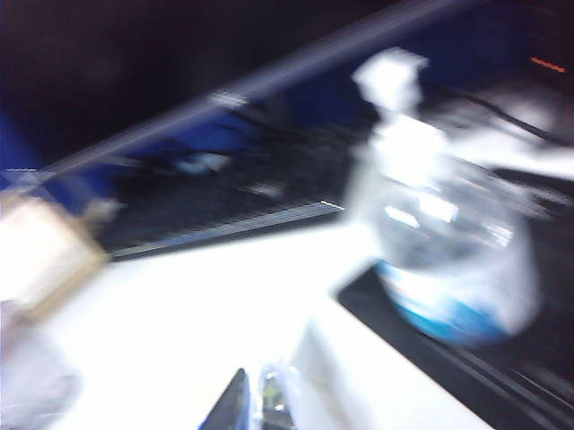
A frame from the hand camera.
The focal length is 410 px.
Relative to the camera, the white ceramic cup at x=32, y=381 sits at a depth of 42.1 cm.
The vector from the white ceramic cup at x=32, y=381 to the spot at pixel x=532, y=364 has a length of 45.4 cm.
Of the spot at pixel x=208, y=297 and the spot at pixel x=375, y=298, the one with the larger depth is the spot at pixel x=208, y=297.
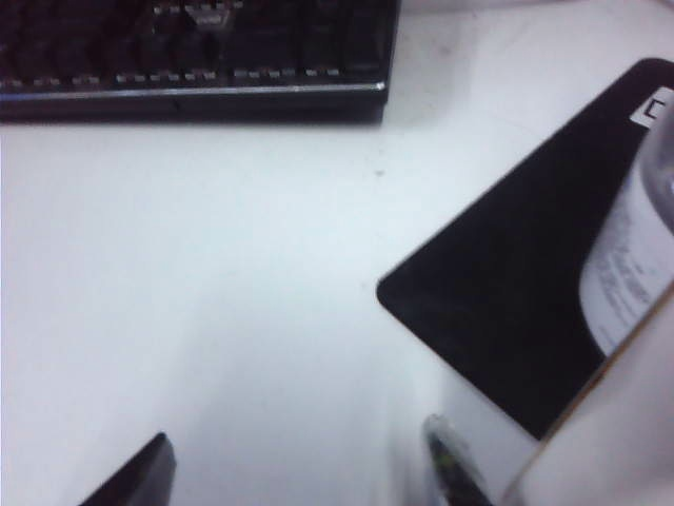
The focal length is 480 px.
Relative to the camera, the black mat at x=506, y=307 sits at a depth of 17.7 cm.
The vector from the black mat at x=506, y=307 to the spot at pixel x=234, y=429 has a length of 10.6 cm.
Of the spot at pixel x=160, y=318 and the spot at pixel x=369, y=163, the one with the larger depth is the spot at pixel x=369, y=163.
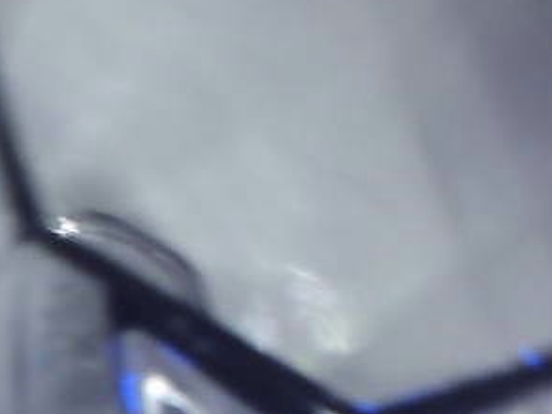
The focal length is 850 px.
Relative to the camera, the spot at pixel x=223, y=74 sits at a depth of 22.4 cm.
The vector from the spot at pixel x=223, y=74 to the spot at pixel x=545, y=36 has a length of 11.9 cm.
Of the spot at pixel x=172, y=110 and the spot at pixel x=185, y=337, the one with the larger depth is the spot at pixel x=172, y=110.
